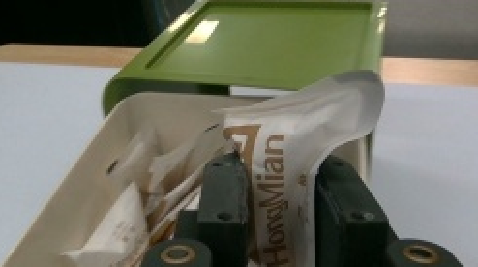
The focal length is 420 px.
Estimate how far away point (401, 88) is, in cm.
42.9
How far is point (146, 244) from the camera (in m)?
0.227
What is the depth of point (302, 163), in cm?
9.6
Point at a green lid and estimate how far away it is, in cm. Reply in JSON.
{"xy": [266, 43], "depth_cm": 25.2}
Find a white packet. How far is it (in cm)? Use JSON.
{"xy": [291, 146], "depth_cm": 9.7}
